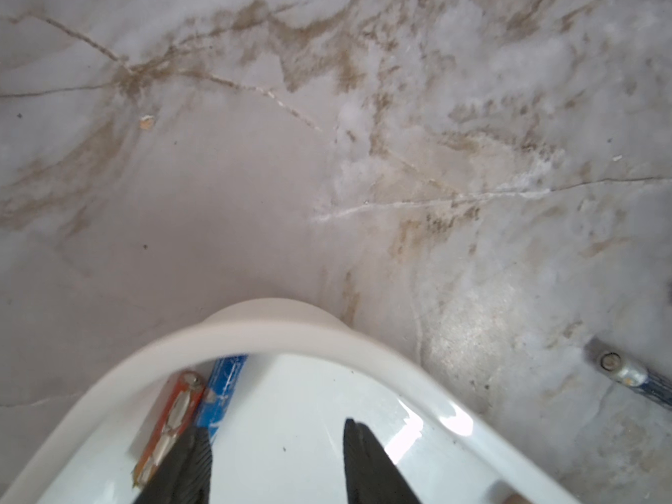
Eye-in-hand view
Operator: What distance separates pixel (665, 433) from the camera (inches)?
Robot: About 6.3 inches.
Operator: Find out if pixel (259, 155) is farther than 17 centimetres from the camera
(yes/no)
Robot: No
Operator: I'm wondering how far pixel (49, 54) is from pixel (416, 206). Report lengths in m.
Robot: They're about 0.137 metres apart.
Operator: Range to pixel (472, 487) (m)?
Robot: The depth is 0.147 metres.
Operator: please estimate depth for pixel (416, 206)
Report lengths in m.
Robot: It's about 0.130 metres away.
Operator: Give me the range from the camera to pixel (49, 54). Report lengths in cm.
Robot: Looks like 10.0 centimetres.
